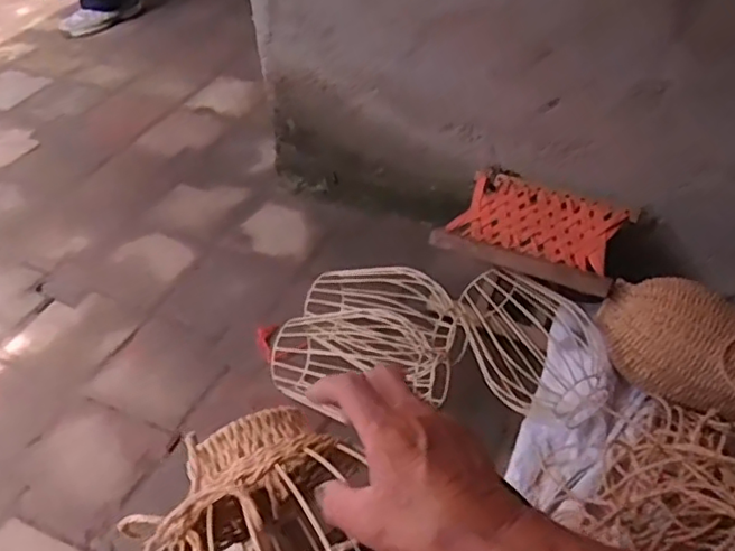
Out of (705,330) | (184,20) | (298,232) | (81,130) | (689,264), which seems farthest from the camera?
(184,20)

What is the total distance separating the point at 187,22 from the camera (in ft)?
7.09

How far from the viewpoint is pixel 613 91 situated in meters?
1.14

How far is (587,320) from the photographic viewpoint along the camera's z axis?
1.14 m

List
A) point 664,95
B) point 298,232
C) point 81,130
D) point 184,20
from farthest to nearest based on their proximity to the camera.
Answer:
point 184,20 → point 81,130 → point 298,232 → point 664,95

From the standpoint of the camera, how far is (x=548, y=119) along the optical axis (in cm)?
120.3

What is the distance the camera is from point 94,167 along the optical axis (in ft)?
5.50

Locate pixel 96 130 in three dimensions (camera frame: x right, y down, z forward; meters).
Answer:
(-0.694, -0.372, 1.772)

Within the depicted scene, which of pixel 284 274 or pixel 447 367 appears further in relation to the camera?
pixel 284 274

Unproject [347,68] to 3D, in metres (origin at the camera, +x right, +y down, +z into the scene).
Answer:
(-0.036, -0.383, 1.290)

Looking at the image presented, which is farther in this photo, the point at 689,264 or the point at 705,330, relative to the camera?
the point at 689,264

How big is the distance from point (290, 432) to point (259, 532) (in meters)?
0.09

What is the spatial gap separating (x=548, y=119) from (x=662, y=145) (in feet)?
0.66

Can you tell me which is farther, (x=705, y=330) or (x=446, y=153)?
(x=446, y=153)

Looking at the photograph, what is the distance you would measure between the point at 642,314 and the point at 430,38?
1.864 feet

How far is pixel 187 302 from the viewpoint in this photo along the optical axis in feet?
4.33

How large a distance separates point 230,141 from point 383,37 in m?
0.63

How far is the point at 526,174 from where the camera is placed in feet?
4.28

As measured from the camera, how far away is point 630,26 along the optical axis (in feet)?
3.46

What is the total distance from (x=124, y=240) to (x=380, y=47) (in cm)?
66.6

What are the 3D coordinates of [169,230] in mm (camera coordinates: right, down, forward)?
(-420, -96, 1471)

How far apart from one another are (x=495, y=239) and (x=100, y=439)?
0.72 metres

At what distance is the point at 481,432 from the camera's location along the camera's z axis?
110.4 cm
